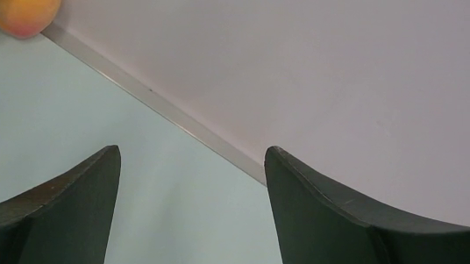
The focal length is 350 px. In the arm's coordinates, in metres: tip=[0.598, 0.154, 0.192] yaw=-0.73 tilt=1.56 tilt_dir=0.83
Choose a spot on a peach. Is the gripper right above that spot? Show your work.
Peach: pixel (21, 10)
Going straight down, the gripper lands at: (75, 255)
Gap right in the picture: about -0.102 m
Gap up in the picture: about 0.186 m
Picture right, in the arm's axes = (cos(yaw), sin(yaw)) = (cos(-0.73), sin(-0.73)) = (0.745, -0.667)
Picture up, in the arm's axes = (-sin(yaw), cos(yaw)) = (0.667, 0.745)
Move = gap right * picture right + gap up * picture up = -0.102 * (0.745, -0.667) + 0.186 * (0.667, 0.745) = (0.048, 0.207) m
Target = tip + move = (0.598, 0.154) + (0.048, 0.207) = (0.646, 0.361) m
Length of the move = sqrt(0.048^2 + 0.207^2) = 0.212 m
Lined up (within 0.02 m)? 0.212 >= 0.02, so no
